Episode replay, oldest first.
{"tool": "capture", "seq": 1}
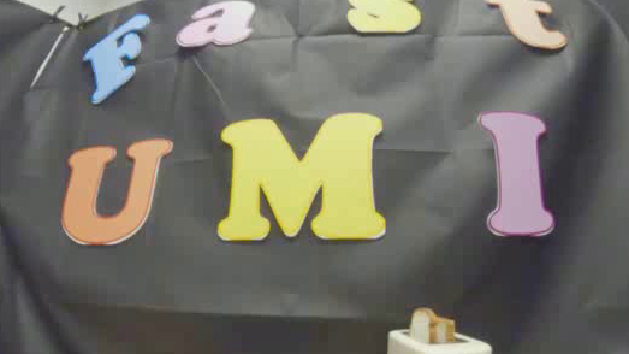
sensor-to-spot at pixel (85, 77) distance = 1.03 metres.
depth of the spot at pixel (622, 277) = 0.60 metres.
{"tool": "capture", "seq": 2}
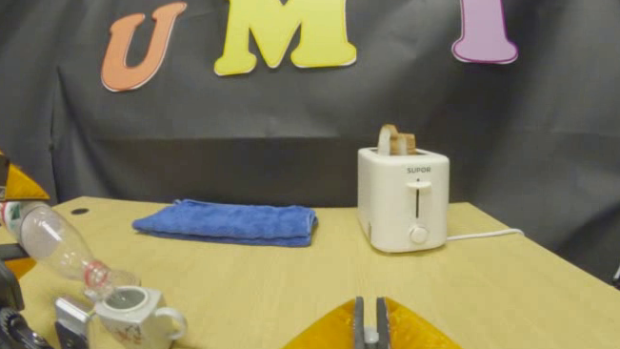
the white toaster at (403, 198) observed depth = 0.43 metres.
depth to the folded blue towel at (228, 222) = 0.57 metres.
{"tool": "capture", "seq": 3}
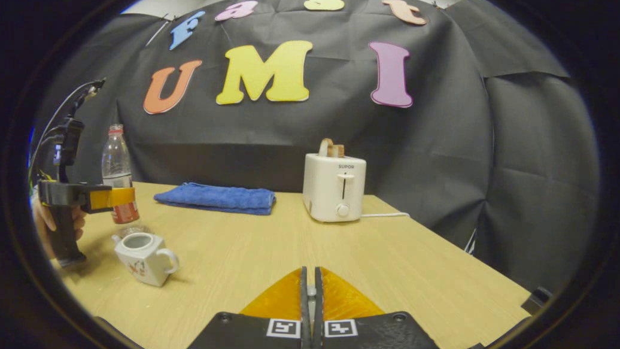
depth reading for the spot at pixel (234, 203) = 0.48 metres.
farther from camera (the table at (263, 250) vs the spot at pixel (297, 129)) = The spot at pixel (297, 129).
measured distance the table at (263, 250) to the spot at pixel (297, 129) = 0.47 metres.
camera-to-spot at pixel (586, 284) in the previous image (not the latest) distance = 0.25 metres.
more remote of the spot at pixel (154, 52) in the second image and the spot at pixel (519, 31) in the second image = The spot at pixel (154, 52) in the second image.
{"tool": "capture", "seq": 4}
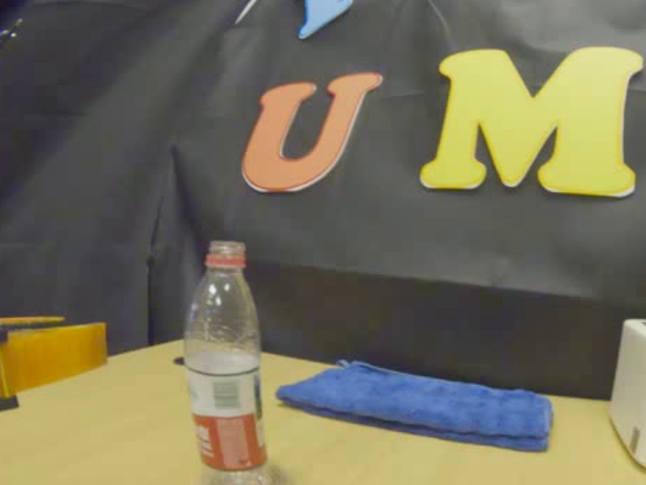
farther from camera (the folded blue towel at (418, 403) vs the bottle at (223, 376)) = The folded blue towel.
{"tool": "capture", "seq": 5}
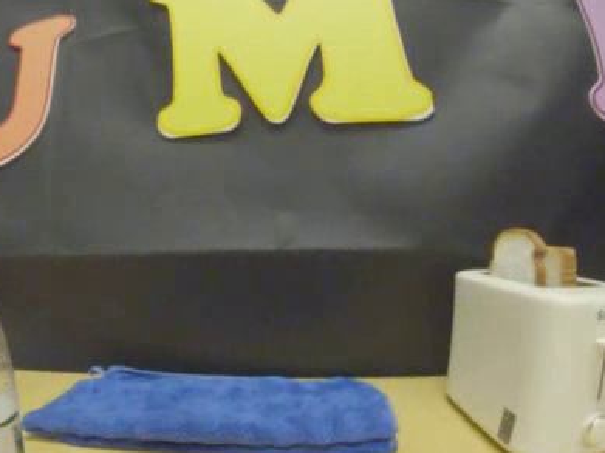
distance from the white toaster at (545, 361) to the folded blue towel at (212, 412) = 0.32 metres.
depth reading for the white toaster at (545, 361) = 0.37 metres.
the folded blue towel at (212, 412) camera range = 0.44 metres.
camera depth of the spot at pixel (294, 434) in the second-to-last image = 0.50 metres.
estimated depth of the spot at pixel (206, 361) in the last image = 0.63 metres.
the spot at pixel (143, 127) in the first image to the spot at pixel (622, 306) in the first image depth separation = 0.36 metres.
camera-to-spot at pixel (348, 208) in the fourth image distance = 0.83 metres.
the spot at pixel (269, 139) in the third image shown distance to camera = 0.65 metres.
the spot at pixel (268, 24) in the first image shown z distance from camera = 1.03 metres.
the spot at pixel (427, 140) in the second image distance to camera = 0.63 metres.
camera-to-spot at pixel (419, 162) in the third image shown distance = 0.59 metres.
